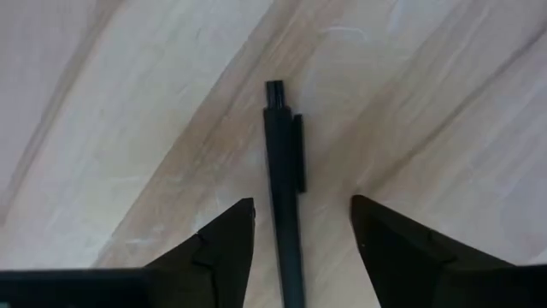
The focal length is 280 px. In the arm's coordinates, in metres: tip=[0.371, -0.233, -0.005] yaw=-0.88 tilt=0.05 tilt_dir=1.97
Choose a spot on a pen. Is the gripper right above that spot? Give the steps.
Pen: pixel (282, 171)
Where the gripper would land: (300, 197)
Gap right in the picture ≈ -0.008 m
Gap up in the picture ≈ 0.013 m
Picture right, in the arm's axes = (cos(yaw), sin(yaw)) = (cos(-0.88), sin(-0.88)) = (0.637, -0.771)
Picture up, in the arm's axes = (-sin(yaw), cos(yaw)) = (0.771, 0.637)
Move = gap right × picture right + gap up × picture up = -0.008 × (0.637, -0.771) + 0.013 × (0.771, 0.637) = (0.005, 0.014) m
New position = tip + move = (0.371, -0.233) + (0.005, 0.014) = (0.376, -0.219) m
Length of the move = √(0.005² + 0.014²) = 0.015 m
Lined up (within 0.02 m)? 0.015 < 0.02, so yes
